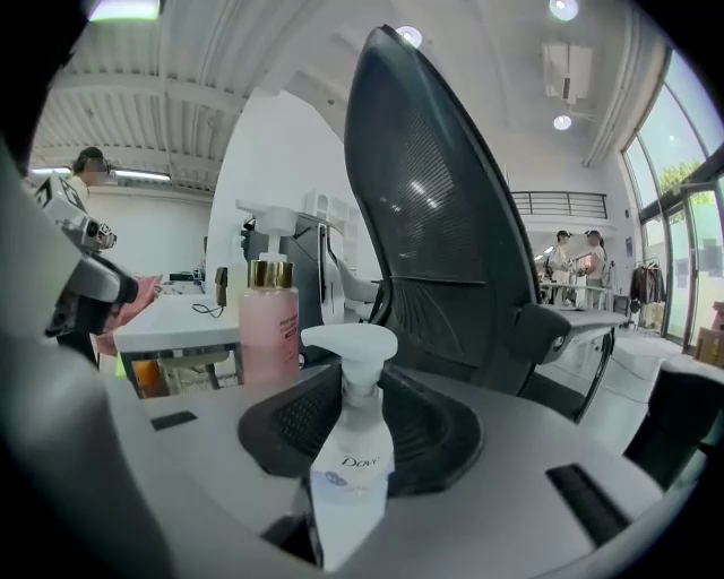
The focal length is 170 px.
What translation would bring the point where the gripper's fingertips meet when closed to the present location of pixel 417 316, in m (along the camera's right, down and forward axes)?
(0.098, 0.001, 0.171)

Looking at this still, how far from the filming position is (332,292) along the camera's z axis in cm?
121.8

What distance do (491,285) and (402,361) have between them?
23.4 centimetres

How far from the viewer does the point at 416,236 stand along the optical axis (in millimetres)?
233

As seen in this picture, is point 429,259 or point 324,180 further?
point 324,180

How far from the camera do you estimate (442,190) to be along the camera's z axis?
0.143 meters

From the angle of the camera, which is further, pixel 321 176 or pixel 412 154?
pixel 321 176

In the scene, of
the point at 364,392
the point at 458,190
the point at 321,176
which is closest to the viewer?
the point at 364,392

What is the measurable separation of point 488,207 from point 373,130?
22.2 cm

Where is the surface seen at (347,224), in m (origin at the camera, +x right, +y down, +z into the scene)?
(-0.263, -0.992, 2.743)

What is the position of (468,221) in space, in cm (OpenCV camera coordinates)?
(9.0, -5.4, 12.8)

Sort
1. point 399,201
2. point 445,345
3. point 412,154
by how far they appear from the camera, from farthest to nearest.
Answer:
point 399,201
point 445,345
point 412,154

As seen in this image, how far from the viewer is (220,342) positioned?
0.400 metres

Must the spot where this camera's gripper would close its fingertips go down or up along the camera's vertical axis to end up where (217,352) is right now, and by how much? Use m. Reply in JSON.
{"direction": "down", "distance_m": 0.157}

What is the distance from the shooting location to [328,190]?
95.77 inches

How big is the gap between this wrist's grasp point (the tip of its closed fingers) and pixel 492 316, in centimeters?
12.6

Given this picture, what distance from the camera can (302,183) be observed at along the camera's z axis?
2.058 metres

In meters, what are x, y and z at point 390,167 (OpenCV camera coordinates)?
(0.040, -0.173, 0.225)

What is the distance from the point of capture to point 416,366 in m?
0.258

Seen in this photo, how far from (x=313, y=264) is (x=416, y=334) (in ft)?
3.060

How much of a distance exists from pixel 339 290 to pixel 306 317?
1.134 feet

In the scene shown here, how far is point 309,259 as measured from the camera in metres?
1.061

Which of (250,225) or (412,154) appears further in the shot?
(250,225)

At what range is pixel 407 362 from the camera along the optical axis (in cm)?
28.8

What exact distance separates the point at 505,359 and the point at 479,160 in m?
0.160

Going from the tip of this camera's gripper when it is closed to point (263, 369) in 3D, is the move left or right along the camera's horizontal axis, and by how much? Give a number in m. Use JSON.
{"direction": "left", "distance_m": 0.081}
